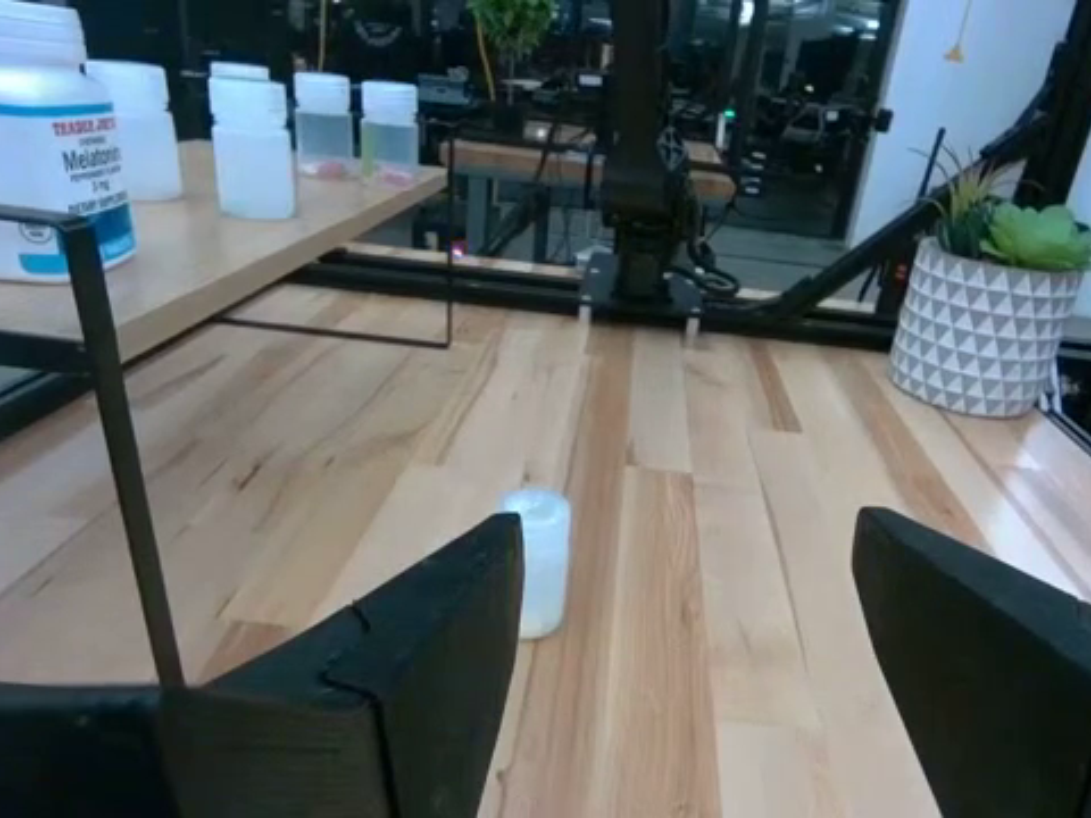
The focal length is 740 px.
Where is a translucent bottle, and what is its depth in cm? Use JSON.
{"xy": [323, 89], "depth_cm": 42.7}
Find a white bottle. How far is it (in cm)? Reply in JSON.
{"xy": [137, 82], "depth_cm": 35.0}
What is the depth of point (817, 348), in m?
0.73
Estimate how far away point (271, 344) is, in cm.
59.4
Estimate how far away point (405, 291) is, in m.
0.74
